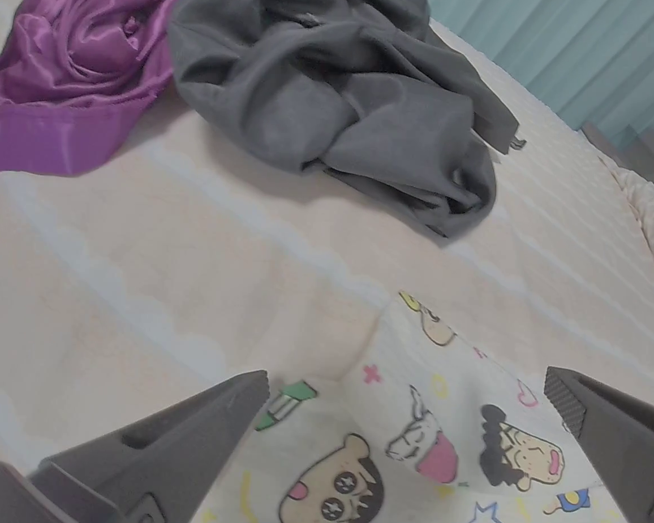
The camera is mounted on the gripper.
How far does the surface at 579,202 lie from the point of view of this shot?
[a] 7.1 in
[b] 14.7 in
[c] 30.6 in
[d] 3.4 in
b
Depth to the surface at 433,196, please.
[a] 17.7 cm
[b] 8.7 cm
a
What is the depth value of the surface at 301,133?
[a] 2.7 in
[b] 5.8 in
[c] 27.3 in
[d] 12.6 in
b
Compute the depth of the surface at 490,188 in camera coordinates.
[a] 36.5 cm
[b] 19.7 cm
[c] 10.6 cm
b
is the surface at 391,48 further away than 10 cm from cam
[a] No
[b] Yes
b
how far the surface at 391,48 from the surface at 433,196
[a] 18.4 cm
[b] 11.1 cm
b
